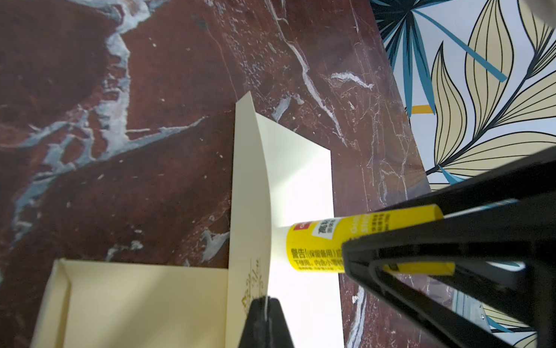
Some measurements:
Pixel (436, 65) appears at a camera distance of 19 in.
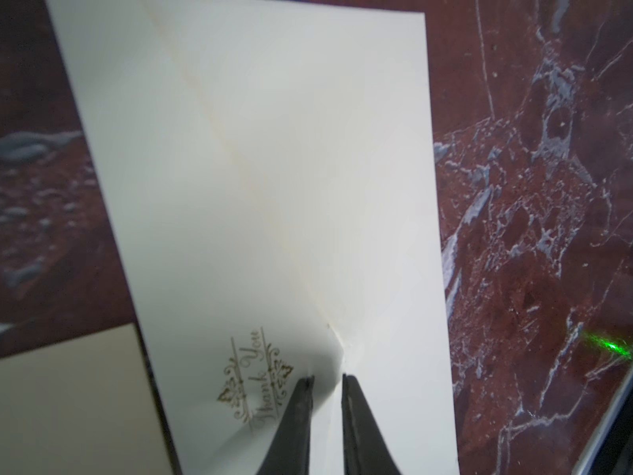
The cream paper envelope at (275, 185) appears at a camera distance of 3 in.
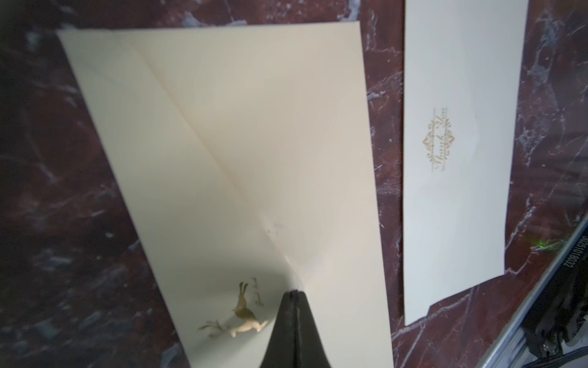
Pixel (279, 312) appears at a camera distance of 3 in.
